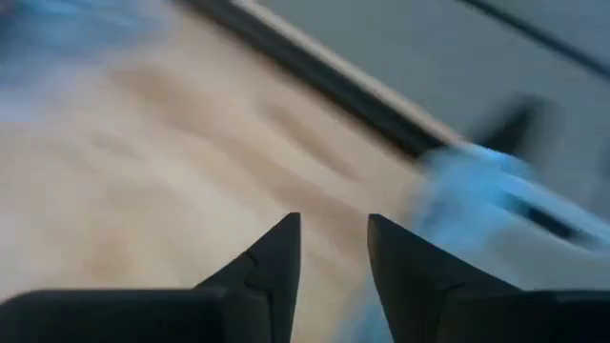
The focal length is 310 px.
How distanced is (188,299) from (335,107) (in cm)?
23.4

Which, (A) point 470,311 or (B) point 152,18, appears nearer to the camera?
(A) point 470,311

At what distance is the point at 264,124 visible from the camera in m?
0.248

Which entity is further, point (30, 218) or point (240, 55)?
point (240, 55)

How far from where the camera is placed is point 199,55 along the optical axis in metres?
0.266

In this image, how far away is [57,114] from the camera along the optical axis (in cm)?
24.2

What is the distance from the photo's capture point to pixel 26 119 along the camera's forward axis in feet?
0.786

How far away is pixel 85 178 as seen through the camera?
227mm

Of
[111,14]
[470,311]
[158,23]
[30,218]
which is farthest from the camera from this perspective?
[158,23]

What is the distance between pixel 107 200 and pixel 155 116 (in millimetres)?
73

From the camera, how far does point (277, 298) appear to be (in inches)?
2.52

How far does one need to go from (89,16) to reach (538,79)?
108.8 centimetres

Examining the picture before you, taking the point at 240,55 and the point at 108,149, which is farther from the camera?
the point at 240,55

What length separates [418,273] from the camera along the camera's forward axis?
6.8 cm

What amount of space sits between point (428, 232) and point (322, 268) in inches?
3.19

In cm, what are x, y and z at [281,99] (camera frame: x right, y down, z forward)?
(-1.9, -6.1, 25.6)

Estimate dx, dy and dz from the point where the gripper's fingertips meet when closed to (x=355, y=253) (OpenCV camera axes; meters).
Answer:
(0.026, 0.038, 0.109)

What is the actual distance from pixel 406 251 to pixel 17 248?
25.9 centimetres

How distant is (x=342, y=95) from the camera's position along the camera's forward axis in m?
0.245

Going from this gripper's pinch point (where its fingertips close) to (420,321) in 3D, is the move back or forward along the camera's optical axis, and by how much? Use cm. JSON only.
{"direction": "back", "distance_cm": 4.1}

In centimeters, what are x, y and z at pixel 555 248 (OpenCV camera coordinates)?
(17.4, 5.2, 21.3)

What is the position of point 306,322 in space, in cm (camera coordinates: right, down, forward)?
(0.1, 9.8, 20.2)

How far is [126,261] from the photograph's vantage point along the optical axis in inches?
8.23

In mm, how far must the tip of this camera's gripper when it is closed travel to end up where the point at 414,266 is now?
42

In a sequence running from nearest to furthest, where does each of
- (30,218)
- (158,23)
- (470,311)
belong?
(470,311) → (30,218) → (158,23)

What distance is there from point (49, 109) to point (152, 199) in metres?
0.117

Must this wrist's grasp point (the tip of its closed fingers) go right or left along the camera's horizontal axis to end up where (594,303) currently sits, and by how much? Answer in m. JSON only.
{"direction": "right", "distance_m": 0.022}
